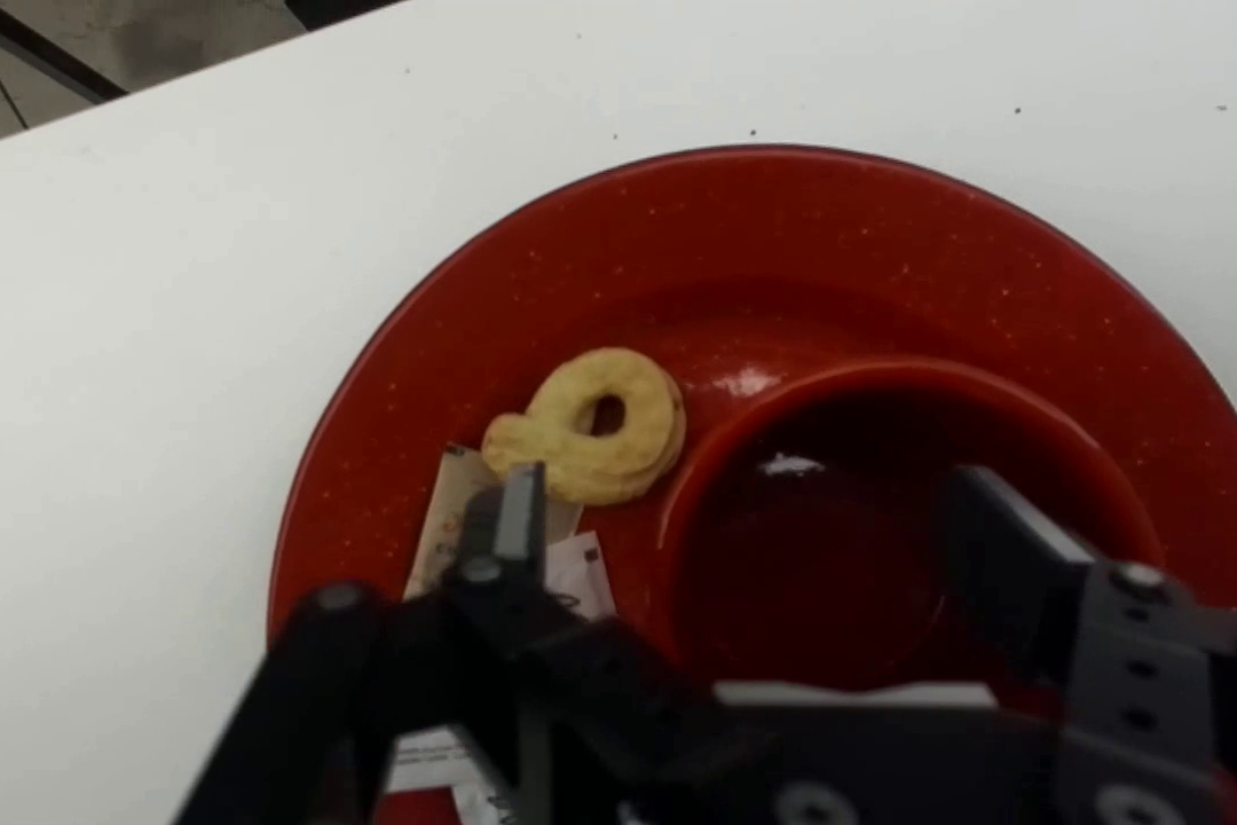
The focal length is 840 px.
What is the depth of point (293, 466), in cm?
25.7
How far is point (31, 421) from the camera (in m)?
0.265
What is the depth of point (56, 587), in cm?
26.4
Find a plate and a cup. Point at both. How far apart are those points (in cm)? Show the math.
Plate: at (762, 261), depth ≈ 23.2 cm
Cup: at (797, 594), depth ≈ 24.3 cm
Offset in the image plane ≈ 9.5 cm
Depth offset = 24.3 - 23.2 = 1.1 cm
Total distance = sqrt(offset in the image plane^2 + depth offset^2) = sqrt(9.5^2 + 1.1^2) = 9.6 cm
